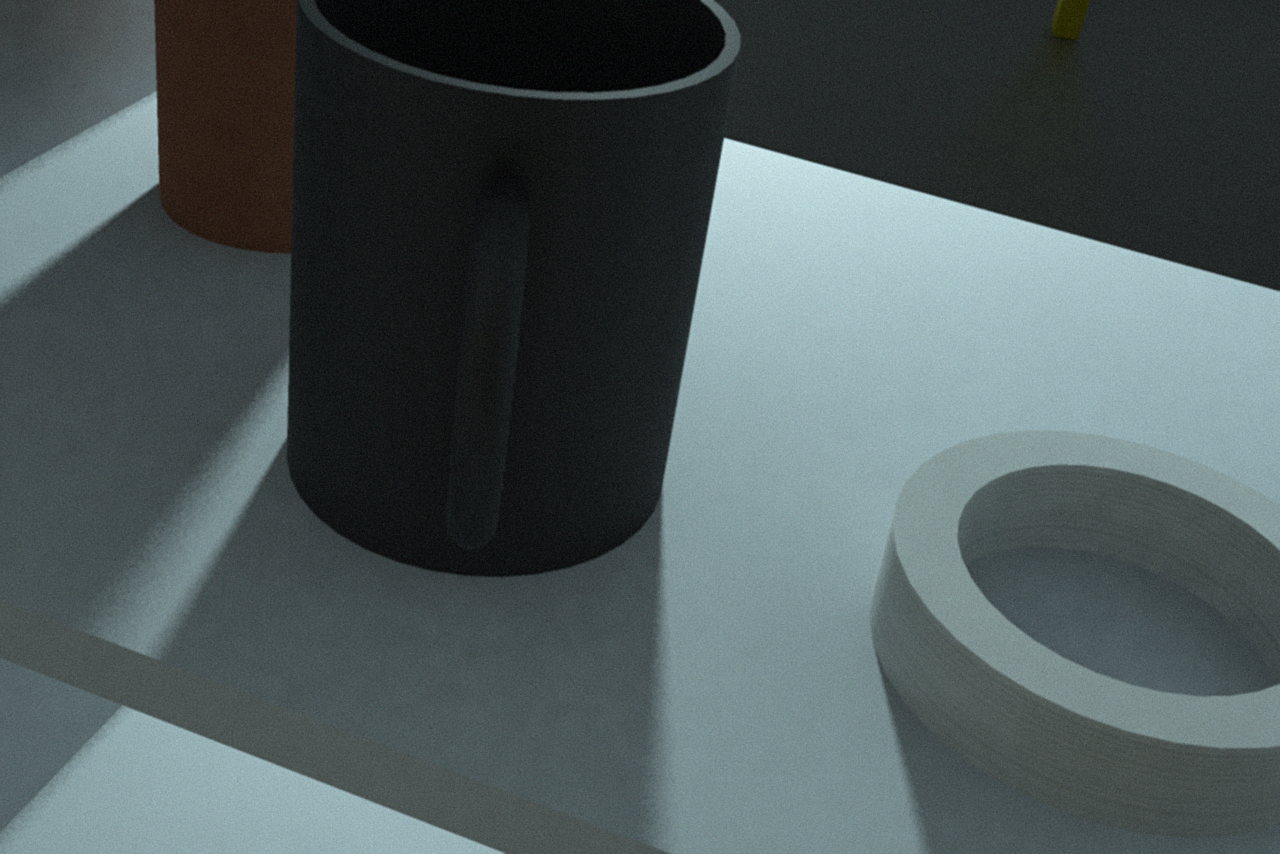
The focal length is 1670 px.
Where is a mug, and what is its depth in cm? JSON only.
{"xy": [586, 272], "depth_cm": 31.9}
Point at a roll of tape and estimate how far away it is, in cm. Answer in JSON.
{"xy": [1055, 701], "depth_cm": 31.1}
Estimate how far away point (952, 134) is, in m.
2.931
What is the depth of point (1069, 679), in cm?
31.7
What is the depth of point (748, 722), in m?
0.330
